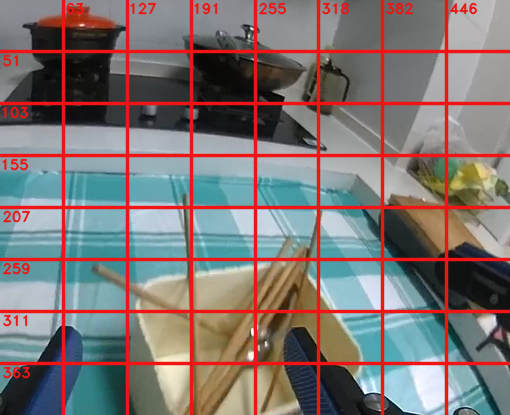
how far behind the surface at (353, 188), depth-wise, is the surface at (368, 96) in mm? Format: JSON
{"estimate_mm": 250}
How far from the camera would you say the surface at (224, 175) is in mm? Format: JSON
{"estimate_mm": 648}
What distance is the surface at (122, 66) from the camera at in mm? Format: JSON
{"estimate_mm": 948}
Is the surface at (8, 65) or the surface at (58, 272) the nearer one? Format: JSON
{"estimate": "surface at (58, 272)"}
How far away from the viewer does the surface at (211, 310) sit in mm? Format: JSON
{"estimate_mm": 292}
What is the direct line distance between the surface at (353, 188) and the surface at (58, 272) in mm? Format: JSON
{"estimate_mm": 625}
